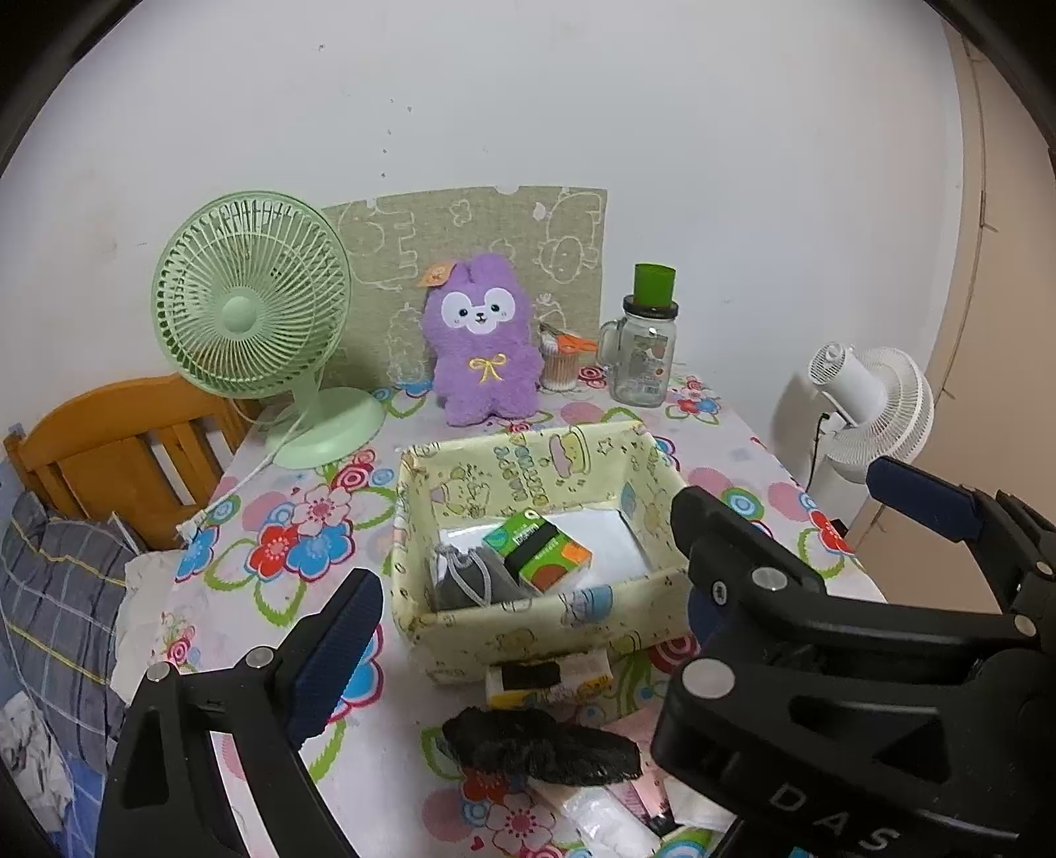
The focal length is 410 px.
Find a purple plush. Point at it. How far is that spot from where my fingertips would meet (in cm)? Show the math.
Where the fingertips would meet: pixel (531, 567), depth ≈ 13.1 cm
Purple plush: pixel (478, 317), depth ≈ 46.5 cm
Ahead = object depth − fingertip depth = 46.5 − 13.1 = 33.4 cm
Right of the fingertips ≈ -6.4 cm
Down from the fingertips ≈ -20.9 cm
Straight-line distance = √(ahead² + right² + down²) = √(33.4² + (-6.4)² + (-20.9)²) = 39.9 cm
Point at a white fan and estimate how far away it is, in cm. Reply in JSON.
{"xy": [878, 389], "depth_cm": 54.2}
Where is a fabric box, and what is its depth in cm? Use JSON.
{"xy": [453, 484], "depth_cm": 32.3}
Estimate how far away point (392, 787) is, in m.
0.185
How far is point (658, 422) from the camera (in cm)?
50.7
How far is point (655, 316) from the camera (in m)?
0.456
